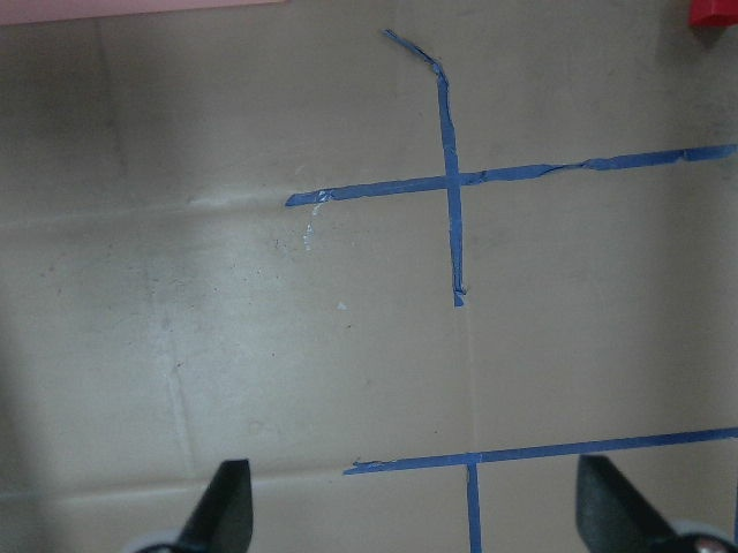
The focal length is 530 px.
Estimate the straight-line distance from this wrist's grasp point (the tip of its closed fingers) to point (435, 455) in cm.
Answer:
32.6

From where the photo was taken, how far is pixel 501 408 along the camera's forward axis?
0.458m

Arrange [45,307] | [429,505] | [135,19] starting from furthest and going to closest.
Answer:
[429,505] > [45,307] > [135,19]

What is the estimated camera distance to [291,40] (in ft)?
1.296

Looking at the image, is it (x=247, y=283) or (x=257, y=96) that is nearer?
(x=257, y=96)

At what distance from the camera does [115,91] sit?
403mm

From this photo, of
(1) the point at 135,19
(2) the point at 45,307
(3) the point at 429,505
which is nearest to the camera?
(1) the point at 135,19

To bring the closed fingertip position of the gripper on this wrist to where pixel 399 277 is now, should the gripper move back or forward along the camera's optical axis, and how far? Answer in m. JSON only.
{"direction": "forward", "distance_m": 0.274}

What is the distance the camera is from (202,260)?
1.414 feet

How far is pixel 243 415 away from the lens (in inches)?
18.09

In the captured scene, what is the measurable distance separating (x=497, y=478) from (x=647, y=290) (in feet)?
0.676

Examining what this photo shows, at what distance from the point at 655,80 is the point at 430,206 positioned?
193mm

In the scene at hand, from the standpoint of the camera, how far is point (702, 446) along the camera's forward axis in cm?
46.4

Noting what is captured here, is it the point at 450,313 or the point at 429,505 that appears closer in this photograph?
the point at 450,313

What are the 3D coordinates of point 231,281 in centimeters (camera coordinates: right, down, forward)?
(-11.8, 0.7, 43.5)

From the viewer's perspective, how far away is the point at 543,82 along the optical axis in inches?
15.78

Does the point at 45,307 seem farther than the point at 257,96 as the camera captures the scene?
Yes

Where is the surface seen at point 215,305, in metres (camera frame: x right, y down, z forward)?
(-0.132, 0.027, 0.439)

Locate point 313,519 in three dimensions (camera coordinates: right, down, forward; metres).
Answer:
(-0.057, 0.222, 0.481)

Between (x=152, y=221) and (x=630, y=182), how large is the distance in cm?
37.8

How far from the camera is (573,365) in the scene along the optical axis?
1.473ft

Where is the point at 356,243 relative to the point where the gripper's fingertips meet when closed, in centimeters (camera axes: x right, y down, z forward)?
(-2.6, -8.4, 26.8)

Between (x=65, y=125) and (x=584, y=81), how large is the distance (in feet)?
1.302

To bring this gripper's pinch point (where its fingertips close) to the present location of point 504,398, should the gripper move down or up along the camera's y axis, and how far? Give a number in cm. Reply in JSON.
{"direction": "down", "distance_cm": 4.7}

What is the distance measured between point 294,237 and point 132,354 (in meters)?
0.171

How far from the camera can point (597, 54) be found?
396 millimetres

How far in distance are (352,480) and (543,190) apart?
0.976 feet
